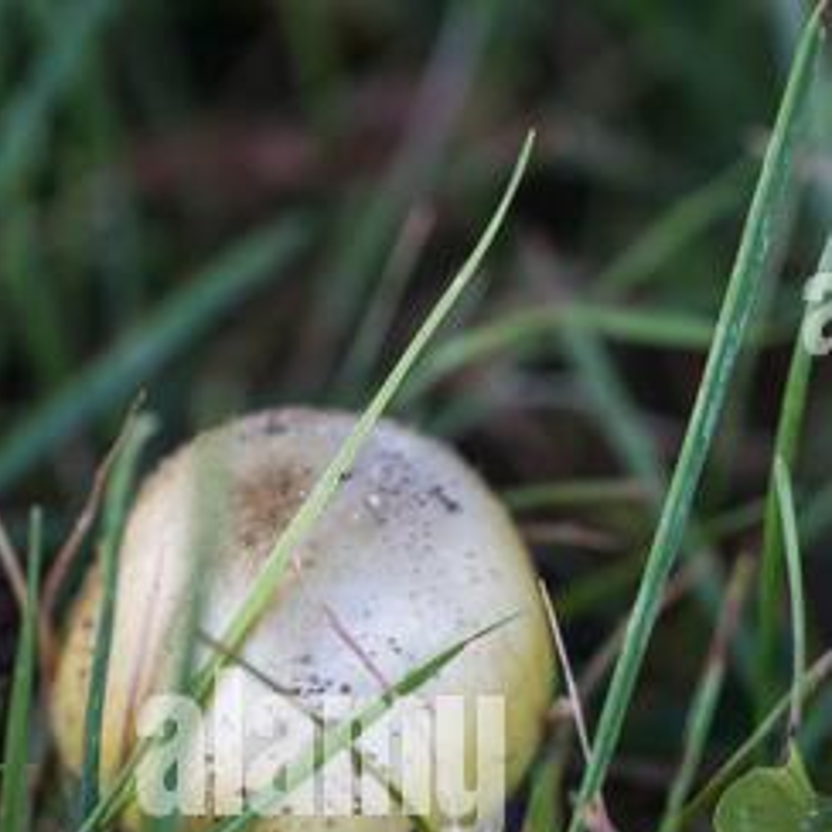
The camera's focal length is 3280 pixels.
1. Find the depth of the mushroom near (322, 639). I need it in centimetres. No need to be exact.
~30 centimeters.
